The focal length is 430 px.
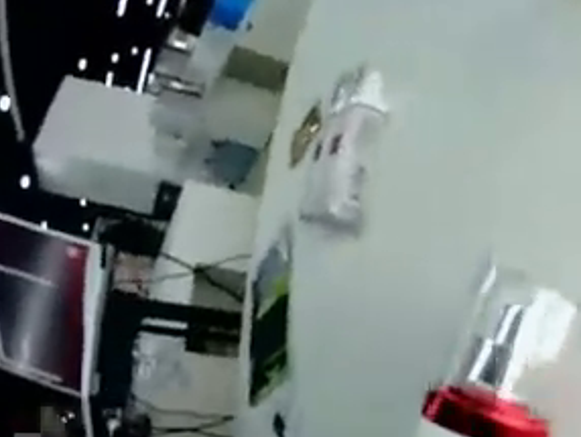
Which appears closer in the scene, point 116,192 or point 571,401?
point 571,401

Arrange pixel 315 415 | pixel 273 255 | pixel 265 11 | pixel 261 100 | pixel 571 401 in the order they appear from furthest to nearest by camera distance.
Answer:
pixel 261 100 → pixel 265 11 → pixel 273 255 → pixel 315 415 → pixel 571 401

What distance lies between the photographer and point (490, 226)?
0.164 meters

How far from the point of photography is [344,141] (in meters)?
0.273

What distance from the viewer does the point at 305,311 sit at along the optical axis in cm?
32.0

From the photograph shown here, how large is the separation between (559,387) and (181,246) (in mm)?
1930

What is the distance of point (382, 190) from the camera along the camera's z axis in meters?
0.261

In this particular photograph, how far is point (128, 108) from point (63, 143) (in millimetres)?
840

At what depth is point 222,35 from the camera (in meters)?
3.049

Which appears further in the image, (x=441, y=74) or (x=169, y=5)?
(x=169, y=5)

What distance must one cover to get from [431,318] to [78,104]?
524.3 cm

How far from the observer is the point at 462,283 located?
0.560 feet

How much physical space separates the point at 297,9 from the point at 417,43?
260.8cm

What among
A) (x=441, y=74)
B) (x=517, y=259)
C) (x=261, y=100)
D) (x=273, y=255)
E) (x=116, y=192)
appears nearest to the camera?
(x=517, y=259)

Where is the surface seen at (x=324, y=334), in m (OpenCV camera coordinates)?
(0.022, 0.078, 0.280)

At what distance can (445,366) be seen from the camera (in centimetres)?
16.4

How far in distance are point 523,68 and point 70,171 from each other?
5168mm

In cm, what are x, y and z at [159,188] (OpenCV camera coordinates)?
(-152.1, -40.0, 478.6)

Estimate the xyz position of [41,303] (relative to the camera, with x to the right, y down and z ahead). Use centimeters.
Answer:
(-41.1, 10.8, 59.8)

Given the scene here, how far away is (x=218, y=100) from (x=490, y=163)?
376.7 cm

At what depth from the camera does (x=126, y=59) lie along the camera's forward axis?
200.54 inches

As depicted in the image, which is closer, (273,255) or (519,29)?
(519,29)

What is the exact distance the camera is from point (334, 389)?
24.8 centimetres
